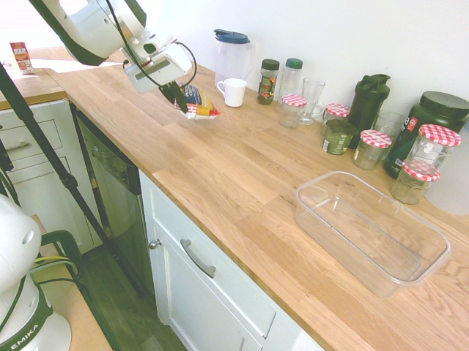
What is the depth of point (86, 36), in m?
0.565
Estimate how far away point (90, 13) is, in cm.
56.3
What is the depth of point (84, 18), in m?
0.562
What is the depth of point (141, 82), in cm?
78.5
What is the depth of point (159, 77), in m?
0.744
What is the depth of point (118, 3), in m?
0.562
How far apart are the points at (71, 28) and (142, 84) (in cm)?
27.1
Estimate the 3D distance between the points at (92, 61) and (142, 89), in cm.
20.7
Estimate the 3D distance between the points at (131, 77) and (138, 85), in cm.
2.5
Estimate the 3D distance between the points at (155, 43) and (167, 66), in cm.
6.1
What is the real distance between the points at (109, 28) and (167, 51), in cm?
13.7
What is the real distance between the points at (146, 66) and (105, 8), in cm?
16.9
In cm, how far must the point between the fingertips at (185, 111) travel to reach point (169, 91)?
7.4
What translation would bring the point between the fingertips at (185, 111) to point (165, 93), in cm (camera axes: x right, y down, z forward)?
-4.8, -4.2, -3.9
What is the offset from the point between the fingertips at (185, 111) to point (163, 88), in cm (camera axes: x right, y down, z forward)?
-5.4, -5.2, -4.6
